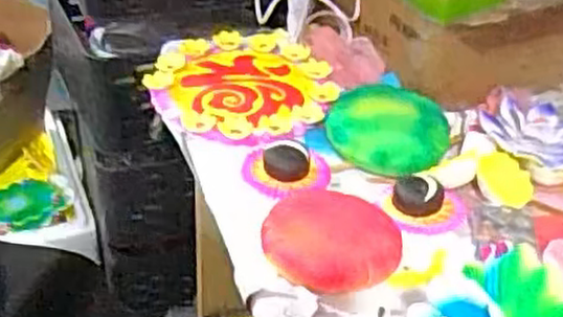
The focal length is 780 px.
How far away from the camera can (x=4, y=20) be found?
4.219ft

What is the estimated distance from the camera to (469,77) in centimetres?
81.9

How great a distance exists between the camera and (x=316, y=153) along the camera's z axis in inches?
29.00

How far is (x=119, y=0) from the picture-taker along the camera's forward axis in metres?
0.922

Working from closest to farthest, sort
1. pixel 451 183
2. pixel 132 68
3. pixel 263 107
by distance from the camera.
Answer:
pixel 451 183, pixel 263 107, pixel 132 68

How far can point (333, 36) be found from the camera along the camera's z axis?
35.33 inches

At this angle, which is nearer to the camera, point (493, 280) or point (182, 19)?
point (493, 280)

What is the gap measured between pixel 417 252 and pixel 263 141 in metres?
0.184

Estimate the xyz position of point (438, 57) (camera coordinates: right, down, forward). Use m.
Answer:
(0.161, -0.102, 0.809)

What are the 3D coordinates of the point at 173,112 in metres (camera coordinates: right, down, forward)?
(-0.107, -0.044, 0.779)

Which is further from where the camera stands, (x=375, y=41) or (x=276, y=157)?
(x=375, y=41)

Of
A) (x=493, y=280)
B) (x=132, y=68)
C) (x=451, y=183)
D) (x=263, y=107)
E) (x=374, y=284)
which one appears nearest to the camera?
(x=493, y=280)

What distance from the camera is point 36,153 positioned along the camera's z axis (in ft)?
4.633

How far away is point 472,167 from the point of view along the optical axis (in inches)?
27.70

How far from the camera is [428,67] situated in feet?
2.692

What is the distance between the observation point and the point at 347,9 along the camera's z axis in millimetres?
891

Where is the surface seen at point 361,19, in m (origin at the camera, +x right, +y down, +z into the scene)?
(0.088, -0.151, 0.873)

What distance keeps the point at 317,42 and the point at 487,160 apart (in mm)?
273

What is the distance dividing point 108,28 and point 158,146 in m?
0.172

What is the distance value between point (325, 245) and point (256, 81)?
0.282 metres

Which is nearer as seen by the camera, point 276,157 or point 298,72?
point 276,157

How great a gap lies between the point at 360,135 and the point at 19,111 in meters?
0.694

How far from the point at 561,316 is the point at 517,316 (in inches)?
1.07
